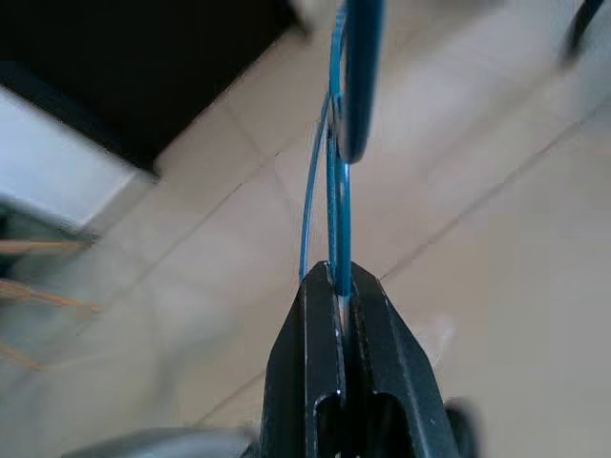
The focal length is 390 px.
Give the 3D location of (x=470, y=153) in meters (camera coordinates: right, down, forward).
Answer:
(0.374, -0.164, 0.892)

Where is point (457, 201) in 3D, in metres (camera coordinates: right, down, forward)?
(0.331, -0.050, 0.855)

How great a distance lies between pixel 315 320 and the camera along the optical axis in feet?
0.256

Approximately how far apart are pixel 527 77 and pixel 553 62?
6.2 centimetres

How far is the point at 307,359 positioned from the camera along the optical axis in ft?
0.228

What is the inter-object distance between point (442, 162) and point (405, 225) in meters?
0.177

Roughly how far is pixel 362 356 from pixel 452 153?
924 mm

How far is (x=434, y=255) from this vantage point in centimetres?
82.4

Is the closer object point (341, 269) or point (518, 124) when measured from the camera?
point (341, 269)

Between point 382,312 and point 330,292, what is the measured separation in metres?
0.012

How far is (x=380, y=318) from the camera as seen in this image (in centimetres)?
7.8

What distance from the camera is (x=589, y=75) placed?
0.851 metres

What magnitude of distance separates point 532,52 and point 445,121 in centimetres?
25.6

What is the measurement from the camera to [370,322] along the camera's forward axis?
76 mm

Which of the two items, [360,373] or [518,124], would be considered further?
[518,124]

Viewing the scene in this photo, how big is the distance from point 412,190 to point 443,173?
0.257 feet

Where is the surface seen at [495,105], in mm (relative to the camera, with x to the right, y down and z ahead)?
(444, -281, 914)

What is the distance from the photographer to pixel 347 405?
0.223 feet

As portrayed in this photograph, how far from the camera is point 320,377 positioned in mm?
67

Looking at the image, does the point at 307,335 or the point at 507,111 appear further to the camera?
the point at 507,111

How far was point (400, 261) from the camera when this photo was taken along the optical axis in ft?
2.796
